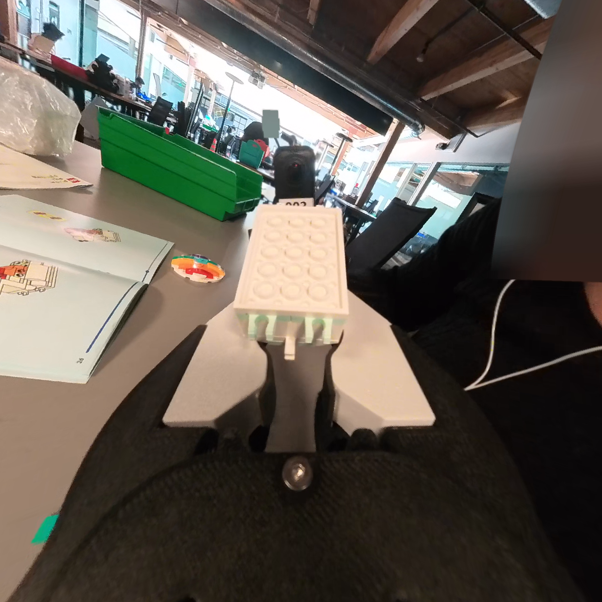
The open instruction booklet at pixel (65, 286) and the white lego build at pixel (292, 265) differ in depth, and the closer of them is the white lego build.
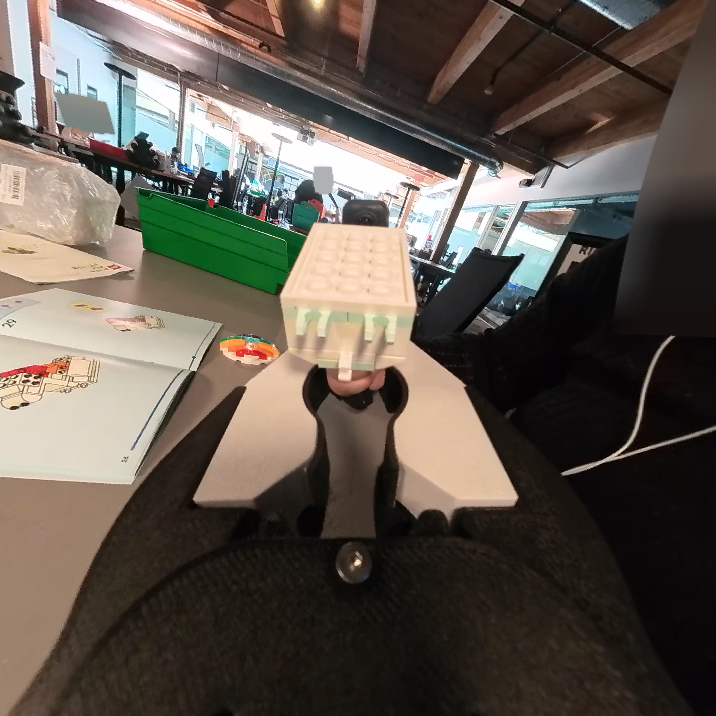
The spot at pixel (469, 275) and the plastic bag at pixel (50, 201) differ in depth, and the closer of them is the plastic bag at pixel (50, 201).
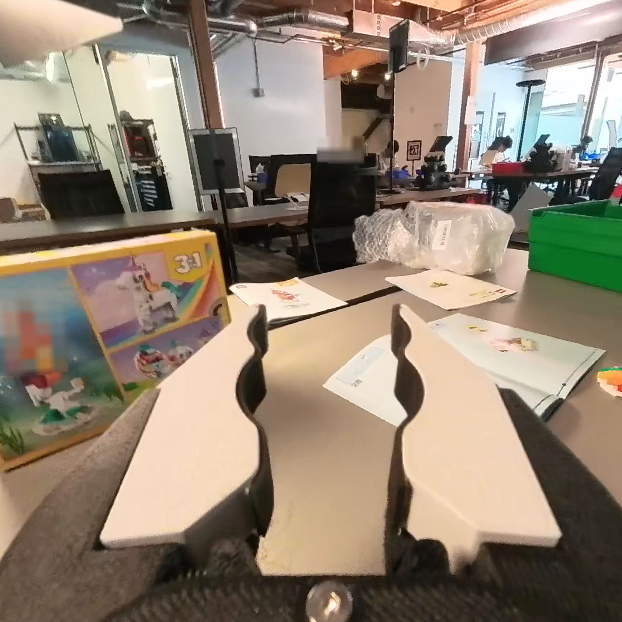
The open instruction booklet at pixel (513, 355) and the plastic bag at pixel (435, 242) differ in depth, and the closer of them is the open instruction booklet.
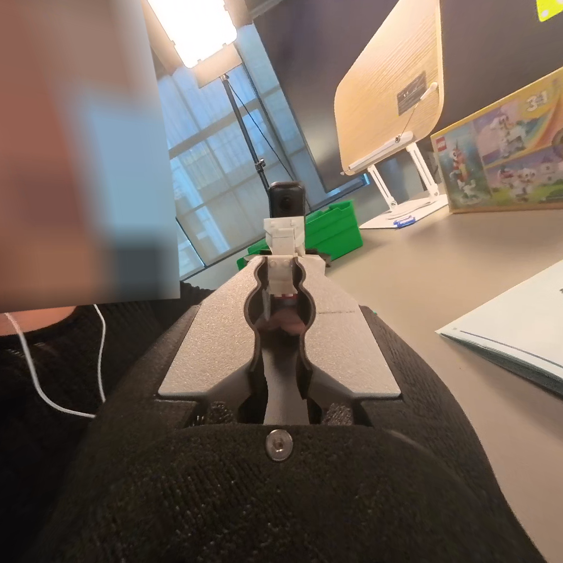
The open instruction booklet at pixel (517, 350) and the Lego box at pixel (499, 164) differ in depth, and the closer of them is the open instruction booklet.
